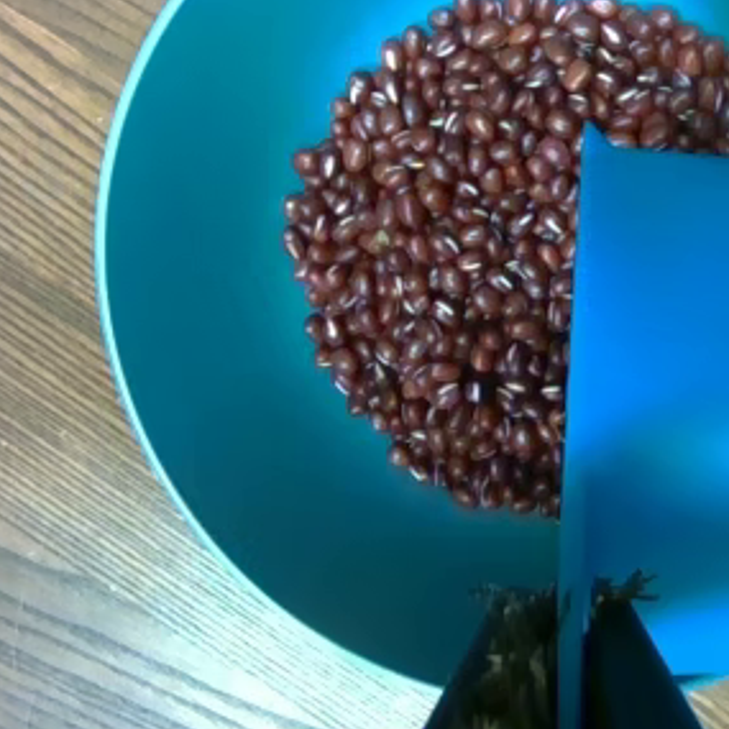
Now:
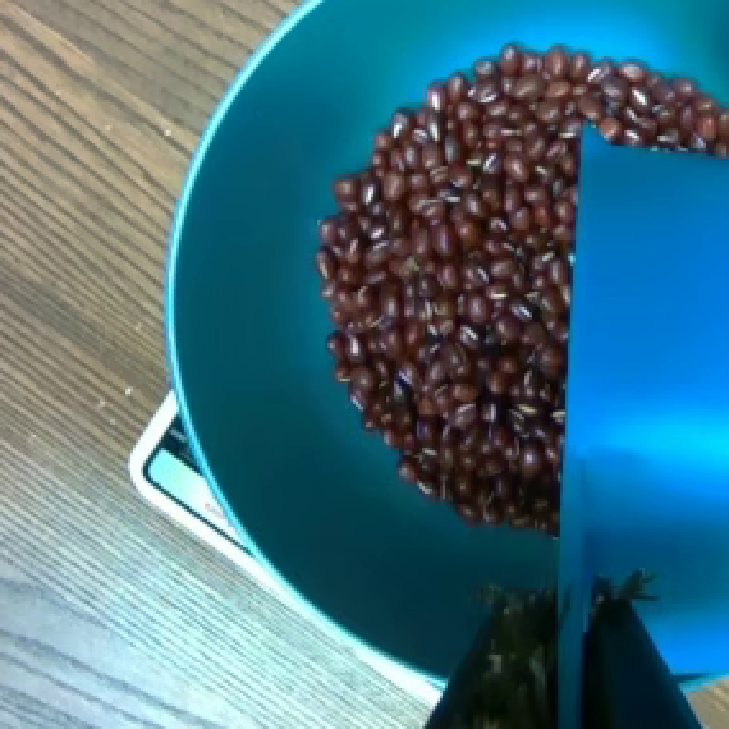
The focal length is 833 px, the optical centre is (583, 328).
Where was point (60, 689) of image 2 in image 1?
[114, 674]
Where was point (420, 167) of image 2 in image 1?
[381, 133]
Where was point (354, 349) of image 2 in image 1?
[332, 331]
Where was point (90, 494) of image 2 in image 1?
[121, 487]
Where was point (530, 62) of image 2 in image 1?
[489, 7]
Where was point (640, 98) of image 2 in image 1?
[613, 35]
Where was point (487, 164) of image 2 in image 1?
[449, 124]
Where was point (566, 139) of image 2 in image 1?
[533, 89]
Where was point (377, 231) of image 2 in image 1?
[342, 205]
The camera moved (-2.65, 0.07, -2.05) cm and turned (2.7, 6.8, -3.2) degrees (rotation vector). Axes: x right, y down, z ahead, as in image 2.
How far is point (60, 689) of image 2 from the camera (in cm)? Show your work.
In image 1: (114, 674)
Lens distortion: too large to triangulate
Estimated depth ≈ 29.4 cm
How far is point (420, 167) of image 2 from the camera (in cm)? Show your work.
In image 1: (381, 133)
Lens distortion: small
Corrected for the turn = (381, 133) rotated by (-2.7, -6.8, 3.2) degrees = (286, 154)
Parallax in x = 286 − 420 = -134 px
Pixels from centre = 286 − 583 = -297 px
Depth = (focal length × move right − pixels from centre × move ahead) ÷ parallax = (833 × (-2.65) − (-297) × (-2.05)) ÷ (-134) = (-2207.45 − 608.85) ÷ (-134) = -2816.3 ÷ (-134) = 21.0 cm
